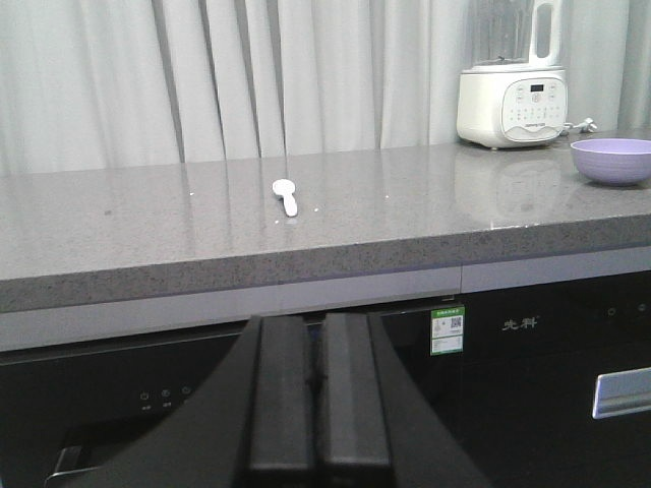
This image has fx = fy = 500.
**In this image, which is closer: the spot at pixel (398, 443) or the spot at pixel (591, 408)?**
spot at pixel (398, 443)

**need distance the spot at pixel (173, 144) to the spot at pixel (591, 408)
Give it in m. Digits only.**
0.959

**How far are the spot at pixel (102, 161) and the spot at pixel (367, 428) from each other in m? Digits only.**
1.206

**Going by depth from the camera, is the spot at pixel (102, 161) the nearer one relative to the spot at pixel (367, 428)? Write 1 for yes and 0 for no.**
0

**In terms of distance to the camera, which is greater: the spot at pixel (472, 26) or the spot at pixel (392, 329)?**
spot at pixel (472, 26)

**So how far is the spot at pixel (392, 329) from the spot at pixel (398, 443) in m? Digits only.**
0.591

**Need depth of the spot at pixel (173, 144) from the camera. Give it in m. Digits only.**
1.165

